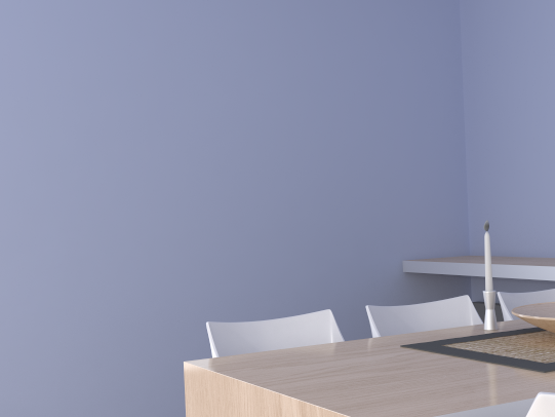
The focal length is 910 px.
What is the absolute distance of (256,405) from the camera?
2097mm

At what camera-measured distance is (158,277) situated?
14.0ft

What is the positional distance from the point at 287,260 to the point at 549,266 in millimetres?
1336

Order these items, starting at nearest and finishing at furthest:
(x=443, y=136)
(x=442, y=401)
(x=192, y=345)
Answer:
(x=442, y=401) < (x=192, y=345) < (x=443, y=136)

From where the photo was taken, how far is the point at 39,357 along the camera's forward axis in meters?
4.04

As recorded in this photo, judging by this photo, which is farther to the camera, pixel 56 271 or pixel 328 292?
pixel 328 292

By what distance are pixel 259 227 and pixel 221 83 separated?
2.37ft

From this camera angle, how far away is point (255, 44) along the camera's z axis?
453cm

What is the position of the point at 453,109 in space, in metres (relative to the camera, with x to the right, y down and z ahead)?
(0.99, -0.56, 5.06)

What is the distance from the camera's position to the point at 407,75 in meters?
4.93

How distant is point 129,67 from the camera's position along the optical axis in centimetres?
425

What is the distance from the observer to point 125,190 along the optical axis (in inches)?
166

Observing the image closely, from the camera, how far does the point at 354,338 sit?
474 centimetres

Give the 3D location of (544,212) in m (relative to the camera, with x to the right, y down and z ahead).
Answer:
(1.35, 0.02, 4.53)

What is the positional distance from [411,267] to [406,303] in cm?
22

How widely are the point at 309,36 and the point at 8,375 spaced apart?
2.16 meters

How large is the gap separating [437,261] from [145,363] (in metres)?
1.55

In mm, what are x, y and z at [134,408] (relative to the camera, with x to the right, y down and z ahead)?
(-648, 912, 4217)

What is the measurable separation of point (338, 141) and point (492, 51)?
0.99 metres

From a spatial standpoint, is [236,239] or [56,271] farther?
[236,239]

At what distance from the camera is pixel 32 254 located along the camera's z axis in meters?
4.04

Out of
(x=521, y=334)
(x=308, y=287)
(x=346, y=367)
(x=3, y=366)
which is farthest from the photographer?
(x=308, y=287)

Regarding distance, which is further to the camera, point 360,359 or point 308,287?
point 308,287
